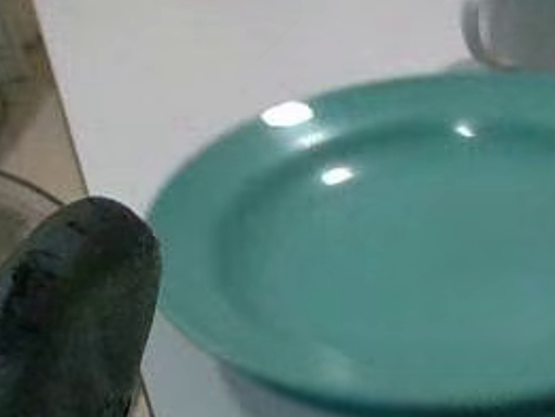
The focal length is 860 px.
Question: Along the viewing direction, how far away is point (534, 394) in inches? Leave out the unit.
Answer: 9.1

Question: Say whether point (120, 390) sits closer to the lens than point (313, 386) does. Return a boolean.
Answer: true

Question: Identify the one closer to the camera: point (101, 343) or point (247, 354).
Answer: point (101, 343)

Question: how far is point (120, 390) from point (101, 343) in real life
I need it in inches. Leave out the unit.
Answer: 0.4

